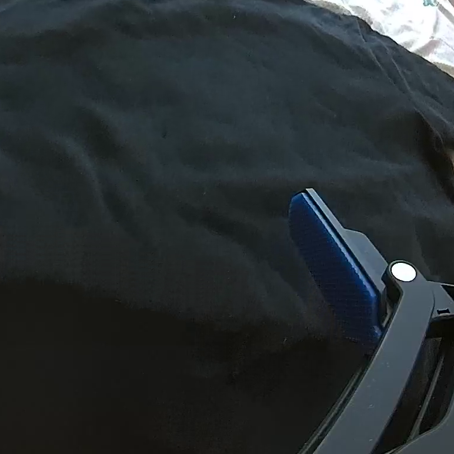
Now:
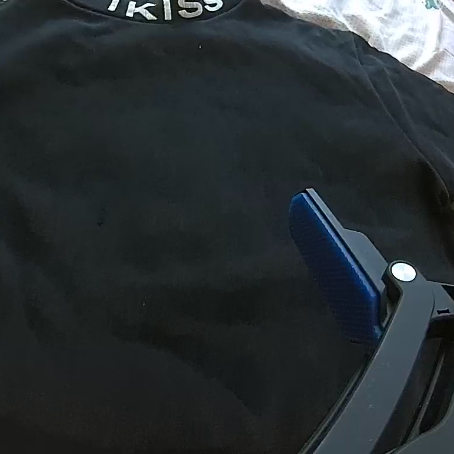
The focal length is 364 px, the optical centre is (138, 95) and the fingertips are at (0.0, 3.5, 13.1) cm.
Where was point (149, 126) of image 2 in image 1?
[198, 70]
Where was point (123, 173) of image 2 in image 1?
[178, 102]
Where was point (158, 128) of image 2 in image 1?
[205, 72]
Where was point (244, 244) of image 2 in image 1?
[276, 160]
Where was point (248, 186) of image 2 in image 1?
[277, 118]
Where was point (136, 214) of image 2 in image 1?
[191, 131]
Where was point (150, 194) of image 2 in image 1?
[201, 118]
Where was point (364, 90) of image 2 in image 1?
[367, 59]
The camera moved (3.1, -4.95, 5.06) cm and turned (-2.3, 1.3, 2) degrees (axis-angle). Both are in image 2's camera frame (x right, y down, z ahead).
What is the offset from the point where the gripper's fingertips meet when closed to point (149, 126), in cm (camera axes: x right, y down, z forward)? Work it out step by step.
In image 1: (198, 70)
Lens distortion: small
Without the rotation = (198, 70) rotated by (2.3, -1.3, -2) degrees = (189, 53)
Disparity in y = 53 − 126 = -73 px
Pixels from centre = 53 − 95 = -42 px
Depth = (focal length × move down − pixels from centre × move ahead) ÷ disparity = (364 × (-4.95) − (-42) × 5.06) ÷ (-73) = (-1801.8 − (-212.52)) ÷ (-73) = -1589.28 ÷ (-73) = 21.8 cm
Right of the camera = (x − centre x) × depth ÷ focal length = (149 − 138) × 21.8 ÷ 364 = 0.7 cm
Down from the camera = (y − centre y) × depth ÷ focal length = (126 − 95) × 21.8 ÷ 364 = 1.9 cm
Offset = (right, down, depth) − fingertips = (0.7, 1.9, 21.8) − (0.0, 3.5, 13.1) = (0.7, -1.6, 8.7) cm
Would closing now pinch that exact spot? no
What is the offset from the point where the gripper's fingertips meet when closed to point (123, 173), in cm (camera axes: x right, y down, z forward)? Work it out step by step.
In image 1: (178, 102)
Lens distortion: small
Without the rotation = (178, 102) rotated by (2.3, -1.3, -2) degrees = (170, 86)
Disparity in y = 86 − 173 = -87 px
Pixels from centre = 86 − 95 = -9 px
Depth = (focal length × move down − pixels from centre × move ahead) ÷ disparity = (364 × (-4.95) − (-9) × 5.06) ÷ (-87) = (-1801.8 − (-45.54)) ÷ (-87) = -1756.26 ÷ (-87) = 20.2 cm
Right of the camera = (x − centre x) × depth ÷ focal length = (123 − 138) × 20.2 ÷ 364 = -0.8 cm
Down from the camera = (y − centre y) × depth ÷ focal length = (173 − 95) × 20.2 ÷ 364 = 4.3 cm
Offset = (right, down, depth) − fingertips = (-0.8, 4.3, 20.2) − (0.0, 3.5, 13.1) = (-0.8, 0.8, 7.1) cm
Would closing now pinch that exact spot? no
